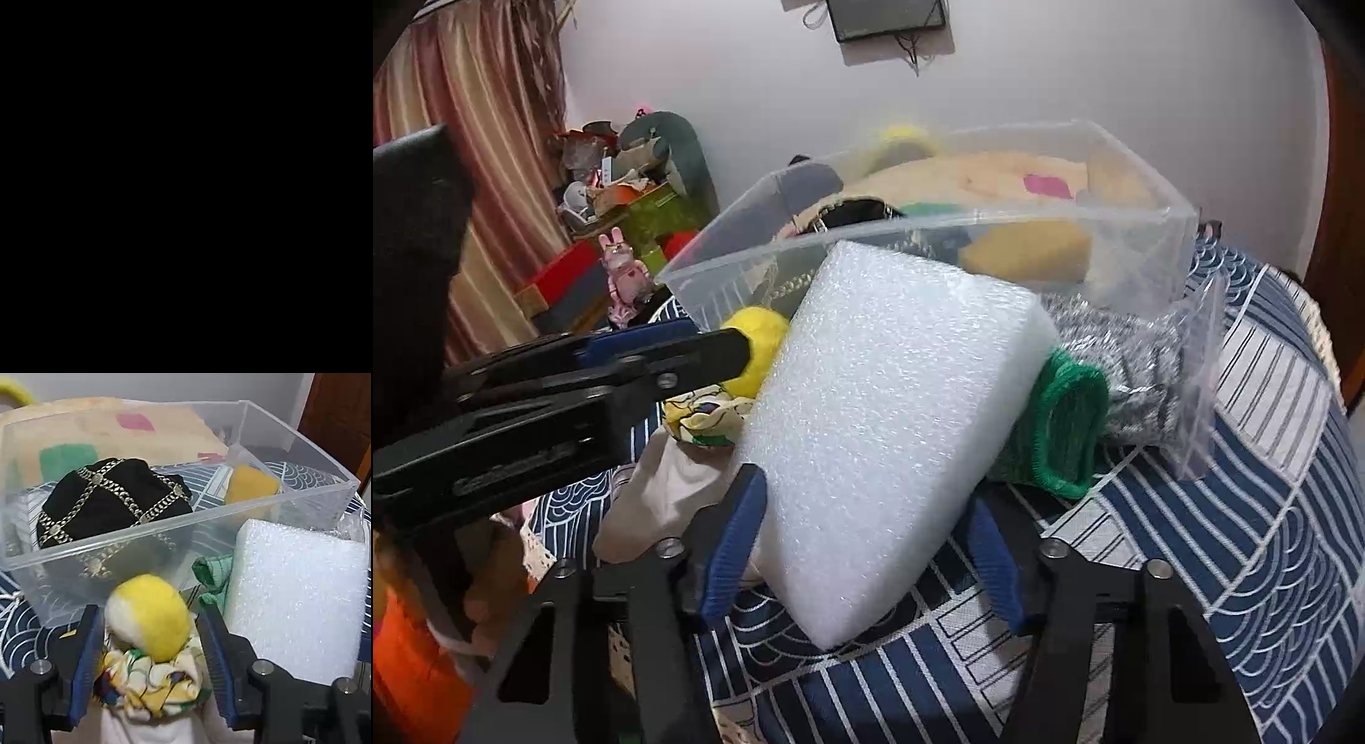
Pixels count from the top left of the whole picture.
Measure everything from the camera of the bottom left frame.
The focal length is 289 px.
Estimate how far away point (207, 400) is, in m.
1.643
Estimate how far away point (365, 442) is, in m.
1.436
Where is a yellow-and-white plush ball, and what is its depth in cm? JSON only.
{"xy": [147, 617], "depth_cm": 12.9}
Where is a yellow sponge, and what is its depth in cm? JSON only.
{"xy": [251, 482], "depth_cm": 23.3}
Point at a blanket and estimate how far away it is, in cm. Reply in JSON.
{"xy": [77, 425], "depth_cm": 23.7}
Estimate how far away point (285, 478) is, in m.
0.259
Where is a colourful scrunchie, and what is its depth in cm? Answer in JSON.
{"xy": [152, 682], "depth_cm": 11.4}
